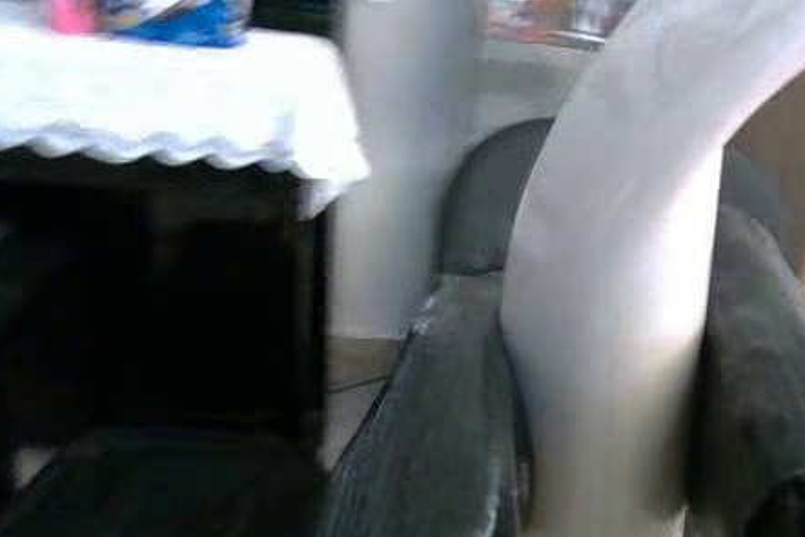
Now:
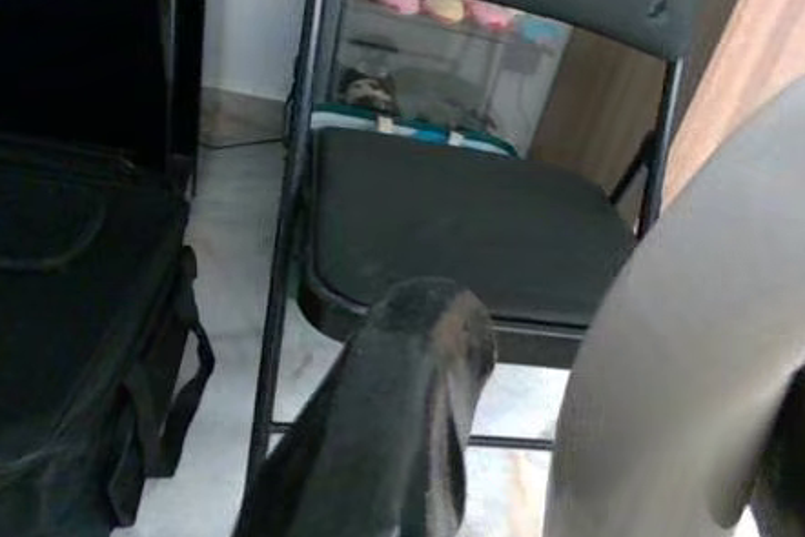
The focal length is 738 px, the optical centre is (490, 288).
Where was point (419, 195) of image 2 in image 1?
hidden
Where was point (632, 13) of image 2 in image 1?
hidden
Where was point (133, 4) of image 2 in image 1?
[276, 299]
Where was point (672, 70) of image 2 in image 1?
hidden
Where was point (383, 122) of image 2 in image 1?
hidden
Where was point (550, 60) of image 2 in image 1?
hidden
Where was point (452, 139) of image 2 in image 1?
hidden
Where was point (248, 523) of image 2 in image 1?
on the gripper
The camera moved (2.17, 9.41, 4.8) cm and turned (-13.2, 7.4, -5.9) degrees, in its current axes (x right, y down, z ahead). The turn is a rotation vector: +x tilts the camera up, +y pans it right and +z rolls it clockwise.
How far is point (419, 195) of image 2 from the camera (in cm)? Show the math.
Same point in image 1: hidden, so can't triangulate
Depth by eye ≈ 77.0 cm
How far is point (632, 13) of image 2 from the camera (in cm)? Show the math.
Same point in image 1: hidden, so can't triangulate
Depth by eye ≈ 79.9 cm
